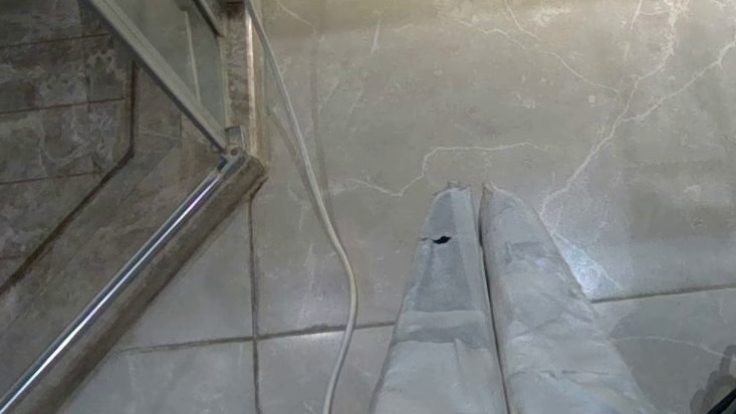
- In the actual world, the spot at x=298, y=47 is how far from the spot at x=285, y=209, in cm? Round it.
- 18 cm
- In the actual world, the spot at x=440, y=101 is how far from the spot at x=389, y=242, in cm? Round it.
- 16 cm
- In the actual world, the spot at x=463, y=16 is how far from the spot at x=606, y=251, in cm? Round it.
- 29 cm
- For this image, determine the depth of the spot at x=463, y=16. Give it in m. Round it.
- 0.71 m
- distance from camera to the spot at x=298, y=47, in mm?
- 716 mm
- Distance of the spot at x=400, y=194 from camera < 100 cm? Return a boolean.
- True
